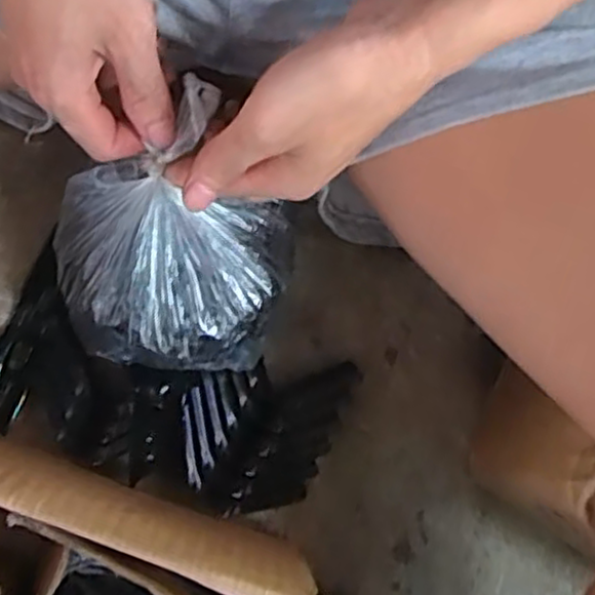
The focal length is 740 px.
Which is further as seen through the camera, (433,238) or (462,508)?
(462,508)

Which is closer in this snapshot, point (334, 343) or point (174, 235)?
point (174, 235)

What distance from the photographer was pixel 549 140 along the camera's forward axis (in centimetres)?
34.0

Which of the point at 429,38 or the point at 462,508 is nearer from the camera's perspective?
the point at 429,38

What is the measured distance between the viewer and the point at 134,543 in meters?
0.33

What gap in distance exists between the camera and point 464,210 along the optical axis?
35.8cm

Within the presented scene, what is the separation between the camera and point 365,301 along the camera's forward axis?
497 mm

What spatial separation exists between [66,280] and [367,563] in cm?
24.5

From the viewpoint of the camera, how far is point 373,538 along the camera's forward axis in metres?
0.47

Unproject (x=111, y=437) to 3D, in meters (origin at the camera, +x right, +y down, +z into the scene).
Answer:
(-0.108, 0.078, 0.428)

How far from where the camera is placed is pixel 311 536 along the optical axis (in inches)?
18.66

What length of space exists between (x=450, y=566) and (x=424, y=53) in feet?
1.03

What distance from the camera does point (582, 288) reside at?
13.07 inches

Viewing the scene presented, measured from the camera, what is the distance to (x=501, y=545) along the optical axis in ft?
1.57

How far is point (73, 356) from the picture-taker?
456 millimetres

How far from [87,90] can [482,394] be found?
12.34 inches

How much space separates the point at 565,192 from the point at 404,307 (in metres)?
0.18

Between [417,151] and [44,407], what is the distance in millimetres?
266

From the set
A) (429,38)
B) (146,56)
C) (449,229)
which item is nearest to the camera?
(429,38)

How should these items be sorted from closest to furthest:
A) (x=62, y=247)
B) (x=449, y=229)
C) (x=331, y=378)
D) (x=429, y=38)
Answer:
(x=429, y=38)
(x=449, y=229)
(x=62, y=247)
(x=331, y=378)

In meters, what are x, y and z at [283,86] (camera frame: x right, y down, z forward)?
(-0.006, -0.088, 0.298)

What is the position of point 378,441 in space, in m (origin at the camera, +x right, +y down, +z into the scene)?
(0.047, 0.085, 0.482)

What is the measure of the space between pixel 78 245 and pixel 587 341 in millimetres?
257
